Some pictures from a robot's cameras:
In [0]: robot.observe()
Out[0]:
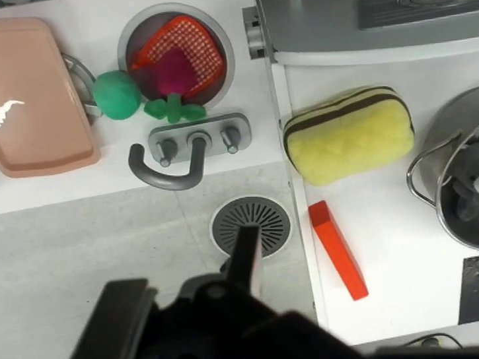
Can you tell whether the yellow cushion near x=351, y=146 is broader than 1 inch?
yes
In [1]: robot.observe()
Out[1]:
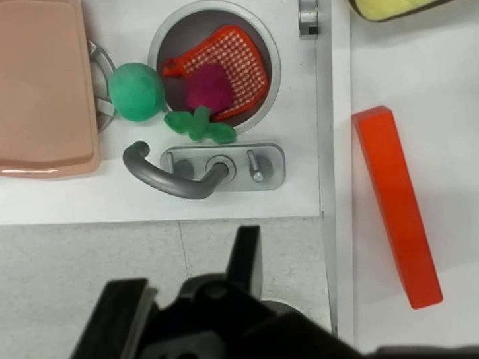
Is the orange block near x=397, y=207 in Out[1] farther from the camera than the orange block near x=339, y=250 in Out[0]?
no
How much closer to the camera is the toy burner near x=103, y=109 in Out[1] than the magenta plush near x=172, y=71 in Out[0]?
5.1 inches
